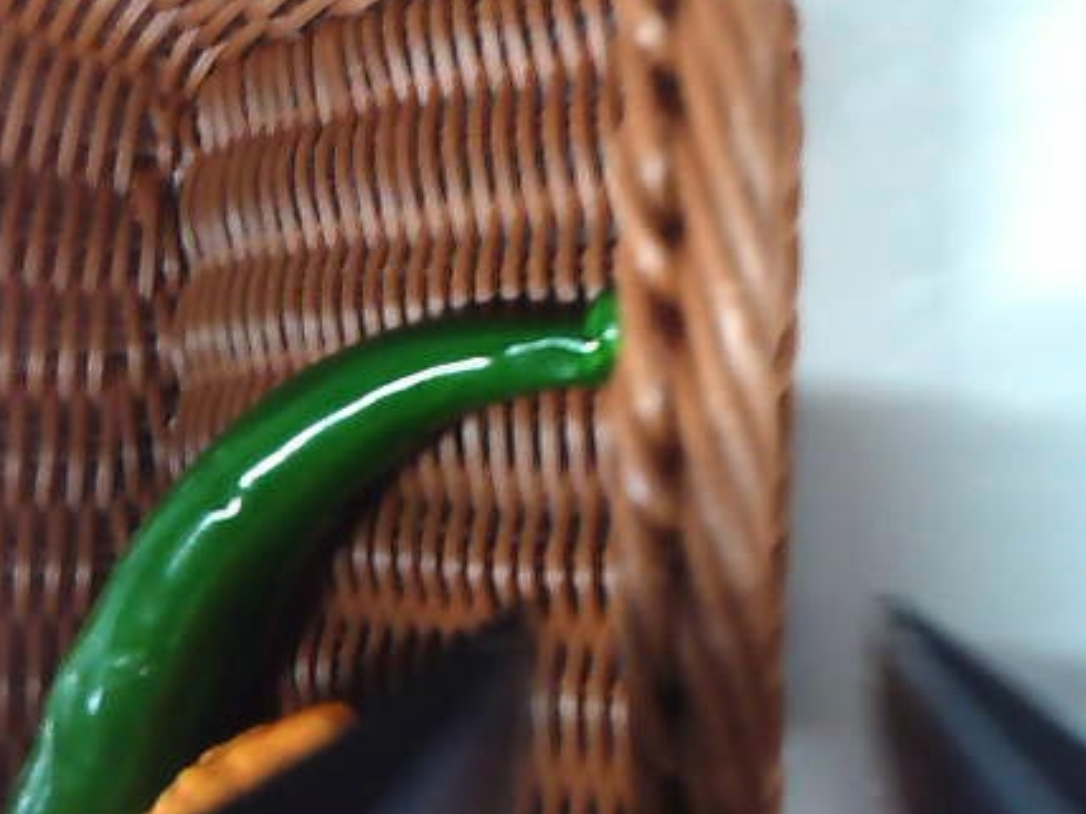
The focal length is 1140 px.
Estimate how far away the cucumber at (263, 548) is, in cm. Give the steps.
Actual span: about 11.2 cm
Opposite edges: (15, 784), (509, 317)
Apparent span = sqrt((509 - 15)^2 + (784 - 317)^2) = 680 px
Distance from the camera = focal length * actual span / apparent span = 1140 * 11.2 / 680 = 18.8 cm
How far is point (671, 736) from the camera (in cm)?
10.8
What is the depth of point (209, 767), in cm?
17.0
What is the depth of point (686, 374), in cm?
10.7
